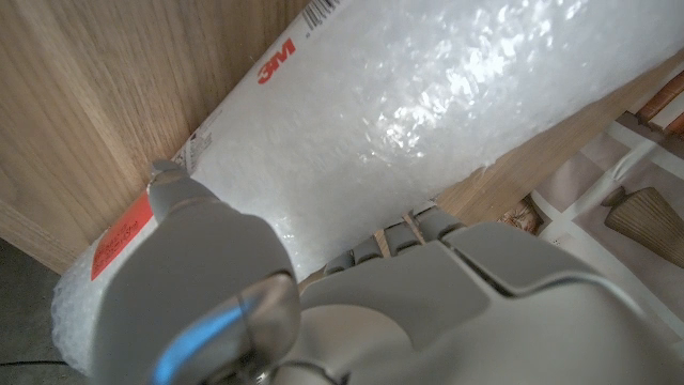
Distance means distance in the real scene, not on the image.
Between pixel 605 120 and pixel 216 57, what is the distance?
0.52 meters

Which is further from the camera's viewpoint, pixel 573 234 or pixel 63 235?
pixel 573 234

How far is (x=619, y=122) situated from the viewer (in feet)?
1.19

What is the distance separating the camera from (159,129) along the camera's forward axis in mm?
175

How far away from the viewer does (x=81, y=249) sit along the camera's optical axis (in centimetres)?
24.0

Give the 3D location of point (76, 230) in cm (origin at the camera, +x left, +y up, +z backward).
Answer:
(24.1, -2.7, -22.0)

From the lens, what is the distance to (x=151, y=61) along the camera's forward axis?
0.469 feet

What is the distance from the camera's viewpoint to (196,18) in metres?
0.14

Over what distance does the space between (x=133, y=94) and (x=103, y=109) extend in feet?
0.07

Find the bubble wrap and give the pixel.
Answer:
[428,97]

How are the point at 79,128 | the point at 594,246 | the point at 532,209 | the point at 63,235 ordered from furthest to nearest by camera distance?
1. the point at 532,209
2. the point at 594,246
3. the point at 63,235
4. the point at 79,128

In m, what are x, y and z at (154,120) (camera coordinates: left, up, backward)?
(0.129, 0.051, -0.168)

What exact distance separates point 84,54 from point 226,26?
7.7 cm

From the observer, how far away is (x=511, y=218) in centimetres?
53.5

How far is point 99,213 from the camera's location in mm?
214

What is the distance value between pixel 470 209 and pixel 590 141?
204mm

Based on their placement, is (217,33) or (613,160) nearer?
(217,33)

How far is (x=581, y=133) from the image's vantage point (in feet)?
1.20
